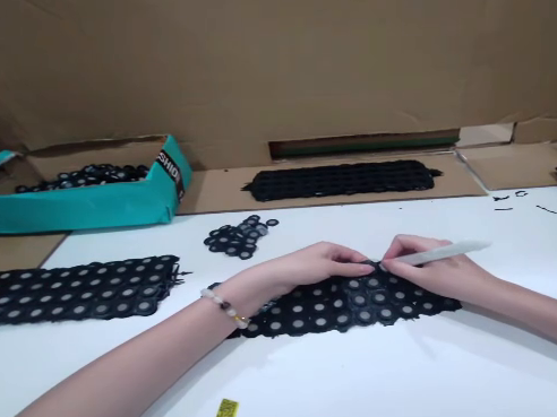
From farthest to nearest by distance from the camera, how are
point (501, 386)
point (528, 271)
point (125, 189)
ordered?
point (125, 189), point (528, 271), point (501, 386)

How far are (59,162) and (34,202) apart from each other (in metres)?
0.208

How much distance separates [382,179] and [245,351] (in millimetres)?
404

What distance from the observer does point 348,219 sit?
53.3 cm

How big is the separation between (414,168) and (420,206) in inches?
4.40

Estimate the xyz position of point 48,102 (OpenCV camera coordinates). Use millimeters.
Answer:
(-341, -209, 630)

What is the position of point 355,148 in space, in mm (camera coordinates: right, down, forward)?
(152, -157, 724)

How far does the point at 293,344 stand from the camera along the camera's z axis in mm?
344

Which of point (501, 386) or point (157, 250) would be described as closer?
point (501, 386)

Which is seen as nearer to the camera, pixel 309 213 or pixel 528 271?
pixel 528 271

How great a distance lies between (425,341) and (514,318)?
85mm

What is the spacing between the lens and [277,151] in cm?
72.8

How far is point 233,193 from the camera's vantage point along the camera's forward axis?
64.3cm

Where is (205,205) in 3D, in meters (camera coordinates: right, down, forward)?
(-0.117, -0.005, 0.622)

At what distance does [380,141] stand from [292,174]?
0.668 feet

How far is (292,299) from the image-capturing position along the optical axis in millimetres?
399

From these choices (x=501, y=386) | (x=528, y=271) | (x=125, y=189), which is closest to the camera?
(x=501, y=386)

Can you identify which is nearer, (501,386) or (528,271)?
(501,386)

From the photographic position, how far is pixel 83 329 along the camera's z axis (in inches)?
16.34

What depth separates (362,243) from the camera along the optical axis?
468mm

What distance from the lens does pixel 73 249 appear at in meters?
0.554

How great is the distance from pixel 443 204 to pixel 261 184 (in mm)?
296

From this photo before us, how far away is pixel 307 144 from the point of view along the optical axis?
0.711 meters
